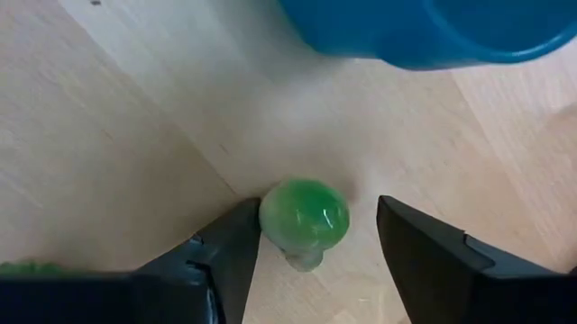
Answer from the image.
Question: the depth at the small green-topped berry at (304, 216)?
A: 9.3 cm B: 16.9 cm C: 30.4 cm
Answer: A

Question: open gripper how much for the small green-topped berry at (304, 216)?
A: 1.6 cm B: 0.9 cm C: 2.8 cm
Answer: C

